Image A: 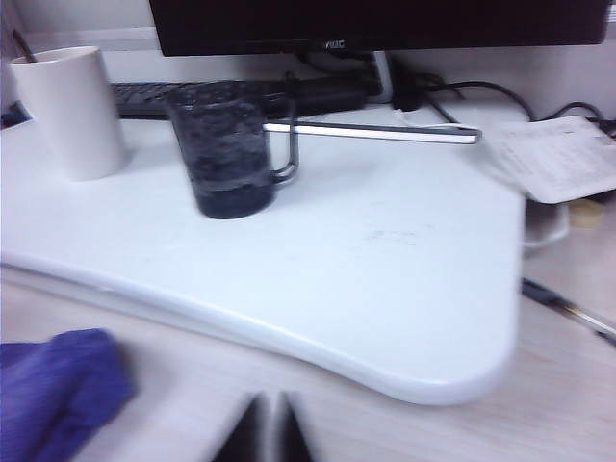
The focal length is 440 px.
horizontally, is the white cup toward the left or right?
Left
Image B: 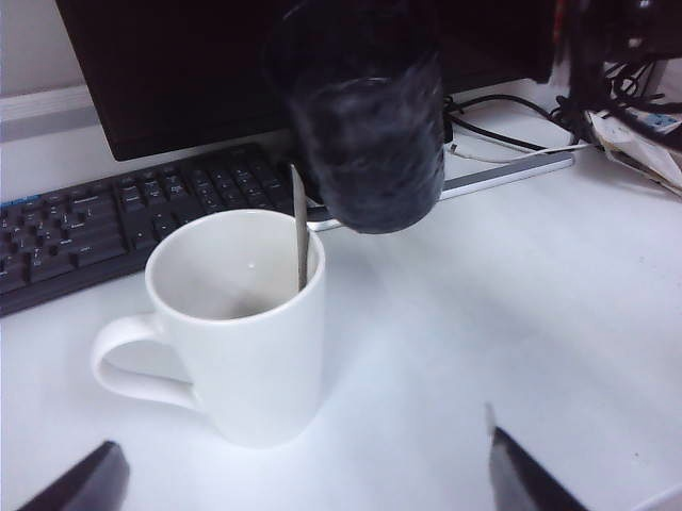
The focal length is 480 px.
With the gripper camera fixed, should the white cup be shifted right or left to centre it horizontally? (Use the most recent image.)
Right
